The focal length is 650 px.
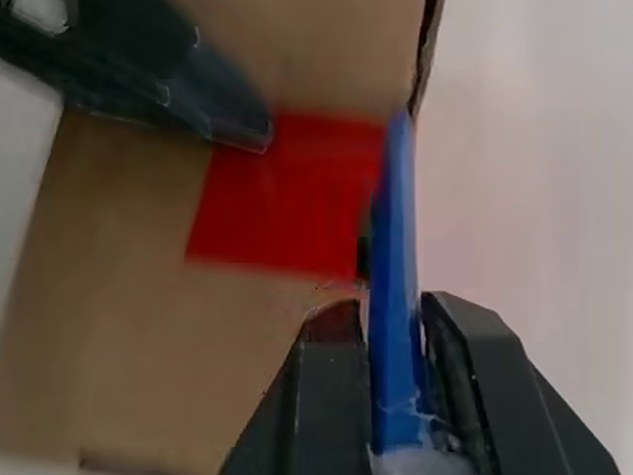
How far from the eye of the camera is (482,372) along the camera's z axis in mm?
69

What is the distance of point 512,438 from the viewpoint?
0.061 metres

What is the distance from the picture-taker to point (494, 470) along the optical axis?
0.059 m

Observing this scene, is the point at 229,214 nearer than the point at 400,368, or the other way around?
the point at 400,368

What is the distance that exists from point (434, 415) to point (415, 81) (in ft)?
0.371

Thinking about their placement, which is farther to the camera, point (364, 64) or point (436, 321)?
point (364, 64)

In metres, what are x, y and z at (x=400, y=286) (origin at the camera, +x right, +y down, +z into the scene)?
(0.011, 0.006, 0.085)

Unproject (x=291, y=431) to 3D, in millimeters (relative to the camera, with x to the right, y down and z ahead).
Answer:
(-2, 19, 63)

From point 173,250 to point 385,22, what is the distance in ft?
0.257

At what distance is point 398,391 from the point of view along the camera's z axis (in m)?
0.068

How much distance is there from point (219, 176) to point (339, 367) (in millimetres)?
95

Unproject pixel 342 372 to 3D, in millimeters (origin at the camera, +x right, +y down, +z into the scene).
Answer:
(3, 15, 70)

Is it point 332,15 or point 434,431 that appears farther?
point 332,15

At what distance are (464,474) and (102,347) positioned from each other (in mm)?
109

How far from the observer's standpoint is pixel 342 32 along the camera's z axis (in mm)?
167

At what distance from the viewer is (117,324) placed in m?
0.150

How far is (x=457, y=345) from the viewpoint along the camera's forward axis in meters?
0.075

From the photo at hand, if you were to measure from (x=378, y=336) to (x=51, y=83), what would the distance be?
4.02 inches

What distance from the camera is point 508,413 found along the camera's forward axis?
64 mm

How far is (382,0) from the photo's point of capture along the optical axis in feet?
0.549
